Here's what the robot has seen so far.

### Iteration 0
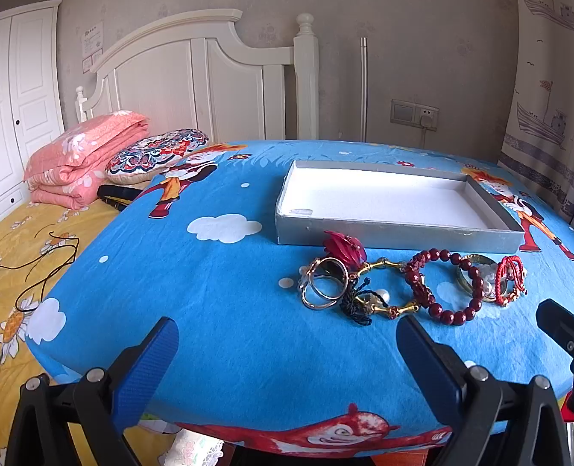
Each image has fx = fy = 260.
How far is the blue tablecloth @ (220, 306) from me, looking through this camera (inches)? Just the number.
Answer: 7.8
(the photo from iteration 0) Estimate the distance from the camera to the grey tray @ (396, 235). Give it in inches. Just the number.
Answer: 9.4
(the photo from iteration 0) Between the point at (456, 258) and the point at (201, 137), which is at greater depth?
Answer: point at (201, 137)

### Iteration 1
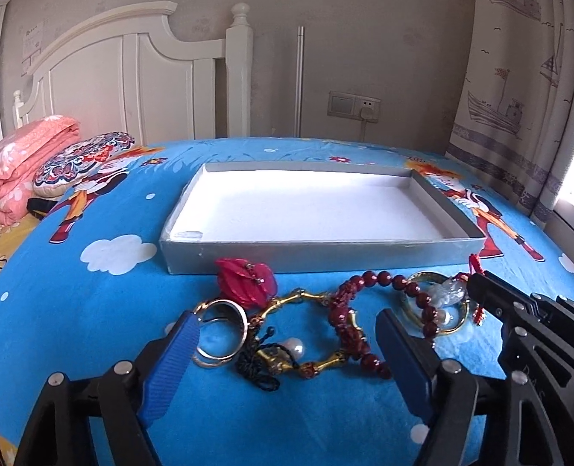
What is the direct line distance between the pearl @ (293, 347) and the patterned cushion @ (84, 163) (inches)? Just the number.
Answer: 28.2
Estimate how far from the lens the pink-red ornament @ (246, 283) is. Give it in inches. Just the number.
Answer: 6.2
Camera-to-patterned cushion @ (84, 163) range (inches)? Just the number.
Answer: 20.9
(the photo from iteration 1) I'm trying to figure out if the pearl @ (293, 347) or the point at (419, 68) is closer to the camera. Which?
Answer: pearl @ (293, 347)
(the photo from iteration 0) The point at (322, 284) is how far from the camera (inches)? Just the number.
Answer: 8.4
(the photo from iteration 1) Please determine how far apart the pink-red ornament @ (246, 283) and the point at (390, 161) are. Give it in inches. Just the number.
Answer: 16.6
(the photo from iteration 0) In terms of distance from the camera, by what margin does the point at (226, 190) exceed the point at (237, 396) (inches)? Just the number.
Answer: 9.7
